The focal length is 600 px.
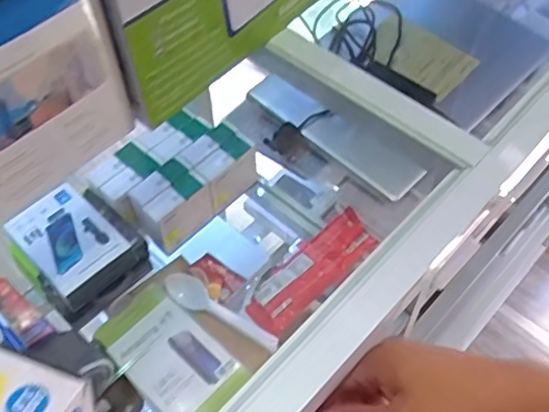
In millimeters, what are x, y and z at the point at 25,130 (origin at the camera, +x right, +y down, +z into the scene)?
(-166, -50, 404)

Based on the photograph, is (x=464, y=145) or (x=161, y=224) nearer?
(x=464, y=145)

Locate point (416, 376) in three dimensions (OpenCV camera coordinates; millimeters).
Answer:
(94, 113, 400)

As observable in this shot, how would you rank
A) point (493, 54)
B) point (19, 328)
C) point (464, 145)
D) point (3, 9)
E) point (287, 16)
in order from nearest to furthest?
point (3, 9) < point (464, 145) < point (287, 16) < point (19, 328) < point (493, 54)

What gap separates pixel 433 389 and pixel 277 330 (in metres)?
0.283

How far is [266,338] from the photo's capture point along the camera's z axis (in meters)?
0.644

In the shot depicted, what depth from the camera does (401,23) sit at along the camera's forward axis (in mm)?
837

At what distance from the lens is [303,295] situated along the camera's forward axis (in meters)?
0.670

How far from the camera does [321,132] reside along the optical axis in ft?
2.455

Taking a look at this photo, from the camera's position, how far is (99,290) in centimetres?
60.9

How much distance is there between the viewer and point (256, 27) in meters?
0.517

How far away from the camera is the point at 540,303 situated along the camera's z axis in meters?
1.550

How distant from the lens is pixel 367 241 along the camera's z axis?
0.695 meters

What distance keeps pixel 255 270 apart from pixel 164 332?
0.243m

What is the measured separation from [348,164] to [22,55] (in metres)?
0.447

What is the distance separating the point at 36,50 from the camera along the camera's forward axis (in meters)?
0.378

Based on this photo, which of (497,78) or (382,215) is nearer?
(382,215)

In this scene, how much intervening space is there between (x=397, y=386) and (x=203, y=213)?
0.365 m

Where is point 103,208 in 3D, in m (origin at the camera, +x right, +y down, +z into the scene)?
(-0.196, 0.003, 0.691)

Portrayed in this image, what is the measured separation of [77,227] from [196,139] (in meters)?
0.170

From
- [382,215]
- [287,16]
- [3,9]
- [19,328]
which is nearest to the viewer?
[3,9]

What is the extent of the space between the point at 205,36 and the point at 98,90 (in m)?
0.094
